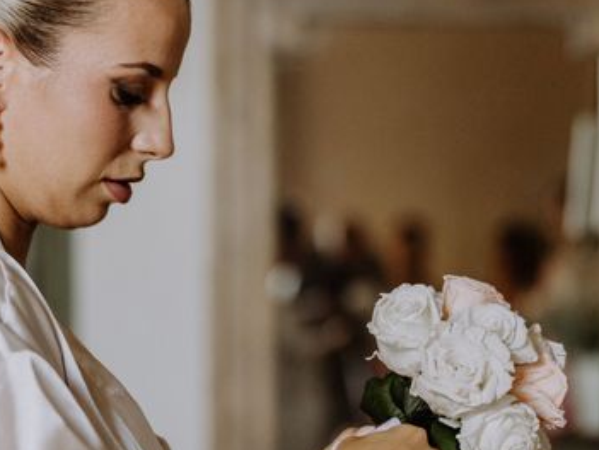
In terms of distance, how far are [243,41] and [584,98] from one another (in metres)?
3.42

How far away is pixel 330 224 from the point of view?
7712 millimetres

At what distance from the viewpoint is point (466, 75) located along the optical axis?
300 inches

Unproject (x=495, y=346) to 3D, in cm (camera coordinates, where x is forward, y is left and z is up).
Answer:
(136, -19, -12)

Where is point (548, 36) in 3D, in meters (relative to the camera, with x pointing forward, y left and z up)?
(7.23, -1.26, 0.95)

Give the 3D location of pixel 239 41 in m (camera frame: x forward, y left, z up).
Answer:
(4.26, 0.18, 0.55)

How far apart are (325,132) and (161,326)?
153 inches

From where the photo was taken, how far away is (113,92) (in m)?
1.32

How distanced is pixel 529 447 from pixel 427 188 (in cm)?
632

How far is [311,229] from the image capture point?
762 centimetres

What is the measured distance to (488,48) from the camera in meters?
7.46

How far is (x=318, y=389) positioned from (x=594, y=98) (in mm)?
1987

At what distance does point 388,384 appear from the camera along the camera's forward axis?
143cm

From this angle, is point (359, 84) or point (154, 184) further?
point (359, 84)

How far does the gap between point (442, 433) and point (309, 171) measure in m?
6.57

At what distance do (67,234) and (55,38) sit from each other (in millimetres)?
2975

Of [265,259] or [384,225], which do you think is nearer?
[265,259]

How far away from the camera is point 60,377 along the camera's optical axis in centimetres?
120

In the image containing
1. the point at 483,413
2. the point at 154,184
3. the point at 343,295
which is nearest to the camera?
the point at 483,413

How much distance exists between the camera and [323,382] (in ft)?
22.8

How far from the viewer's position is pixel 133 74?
1324mm

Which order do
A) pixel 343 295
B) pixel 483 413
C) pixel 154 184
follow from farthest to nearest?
pixel 343 295 > pixel 154 184 > pixel 483 413

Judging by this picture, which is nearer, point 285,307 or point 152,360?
point 152,360
